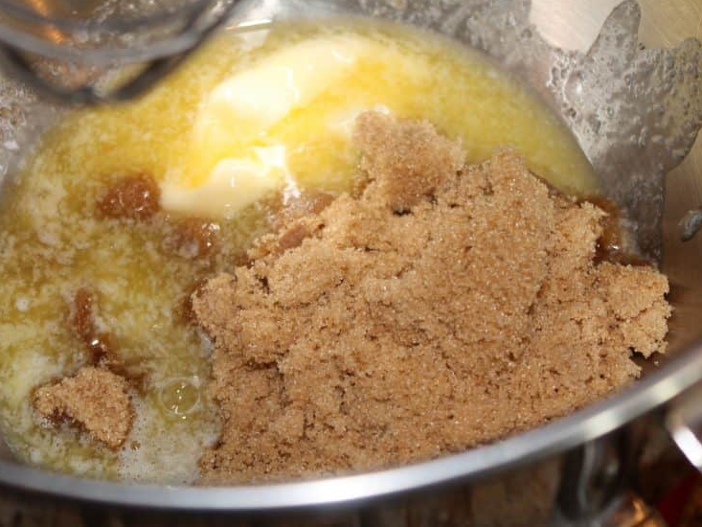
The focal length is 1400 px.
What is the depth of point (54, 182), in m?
0.384
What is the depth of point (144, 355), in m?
0.353
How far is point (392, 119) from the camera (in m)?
0.377
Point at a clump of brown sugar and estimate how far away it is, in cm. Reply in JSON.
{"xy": [417, 317], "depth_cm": 33.2}
